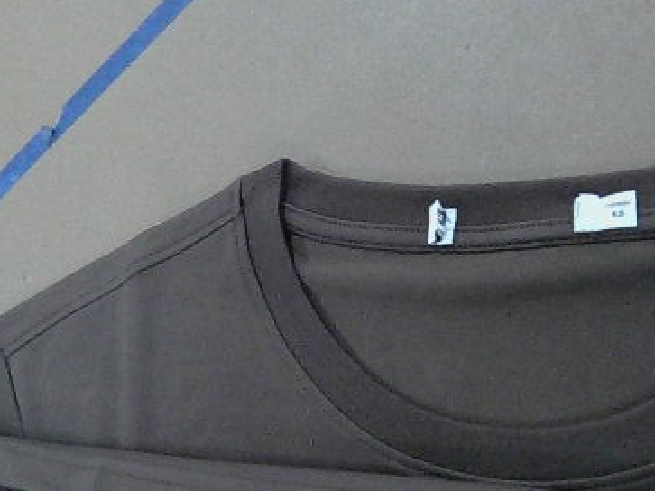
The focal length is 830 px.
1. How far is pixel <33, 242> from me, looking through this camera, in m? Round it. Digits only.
0.36
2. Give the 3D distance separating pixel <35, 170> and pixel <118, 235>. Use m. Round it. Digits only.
0.05
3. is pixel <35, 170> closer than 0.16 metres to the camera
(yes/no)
No
